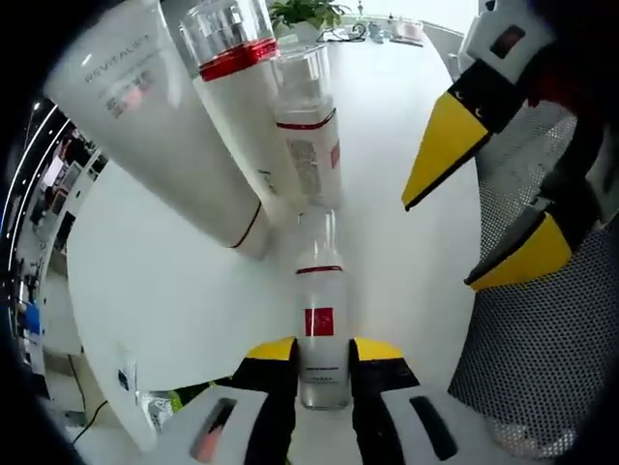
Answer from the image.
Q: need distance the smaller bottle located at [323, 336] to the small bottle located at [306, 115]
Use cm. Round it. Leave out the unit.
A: 11
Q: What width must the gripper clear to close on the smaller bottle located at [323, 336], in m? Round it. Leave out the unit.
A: 0.03
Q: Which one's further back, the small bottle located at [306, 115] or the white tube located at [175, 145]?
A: small bottle
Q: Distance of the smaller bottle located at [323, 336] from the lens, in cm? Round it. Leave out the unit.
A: 10
